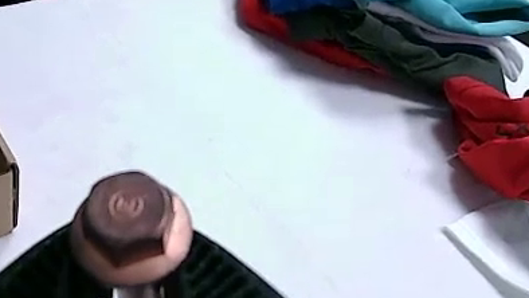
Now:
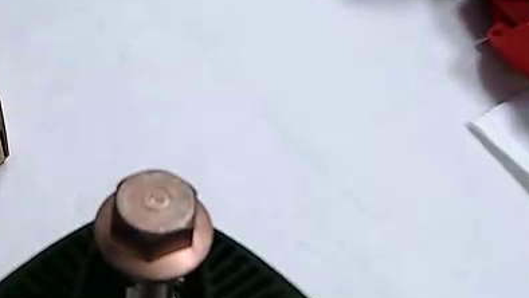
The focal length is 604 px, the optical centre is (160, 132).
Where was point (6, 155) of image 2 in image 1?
[14, 225]
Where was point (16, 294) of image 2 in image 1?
on the gripper
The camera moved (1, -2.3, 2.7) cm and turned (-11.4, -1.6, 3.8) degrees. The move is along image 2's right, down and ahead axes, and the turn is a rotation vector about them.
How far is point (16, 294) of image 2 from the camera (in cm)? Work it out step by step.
In image 1: it moves with the camera, so can't triangulate
Estimated depth: about 10.5 cm
